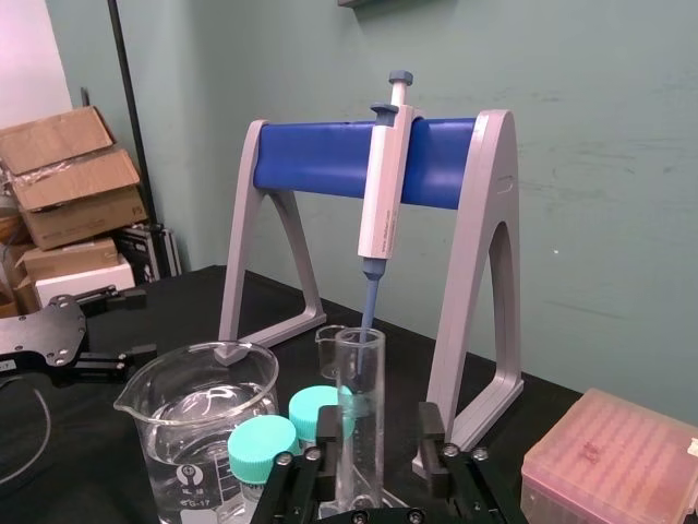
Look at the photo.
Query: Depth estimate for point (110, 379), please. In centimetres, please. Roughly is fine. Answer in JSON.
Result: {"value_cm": 34}
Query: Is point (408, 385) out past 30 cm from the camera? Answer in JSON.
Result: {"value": true}
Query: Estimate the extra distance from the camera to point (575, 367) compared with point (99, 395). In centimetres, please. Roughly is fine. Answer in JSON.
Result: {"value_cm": 26}
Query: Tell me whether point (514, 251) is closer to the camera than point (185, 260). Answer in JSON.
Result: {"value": true}
